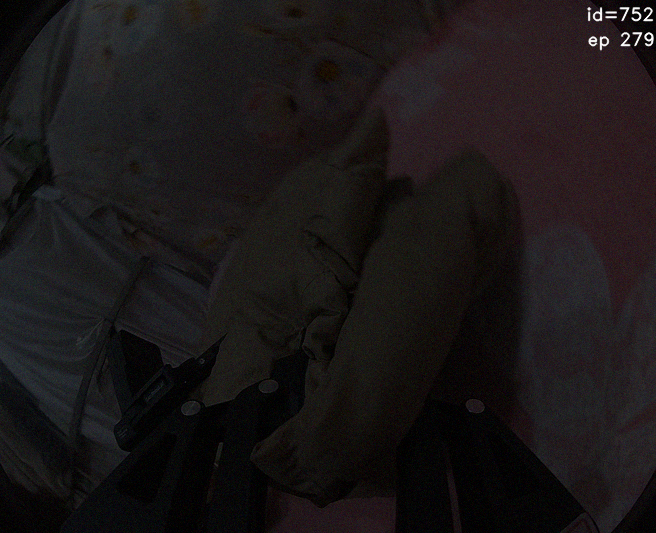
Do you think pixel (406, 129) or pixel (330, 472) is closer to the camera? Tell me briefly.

Pixel (330, 472).

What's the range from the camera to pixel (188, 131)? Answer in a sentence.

I'd estimate 53.2 cm.

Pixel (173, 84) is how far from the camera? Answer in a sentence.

Pixel (173, 84) sits about 40.7 cm away.

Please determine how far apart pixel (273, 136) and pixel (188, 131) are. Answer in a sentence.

It comes to 24.5 cm.

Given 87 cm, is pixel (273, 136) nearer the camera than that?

yes

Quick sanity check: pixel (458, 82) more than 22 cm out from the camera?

yes

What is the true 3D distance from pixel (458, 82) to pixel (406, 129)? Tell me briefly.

Around 13.2 cm, point to point.

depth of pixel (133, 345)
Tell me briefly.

19.7 cm, roughly.

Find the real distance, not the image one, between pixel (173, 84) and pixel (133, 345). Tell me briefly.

About 61.6 cm apart.

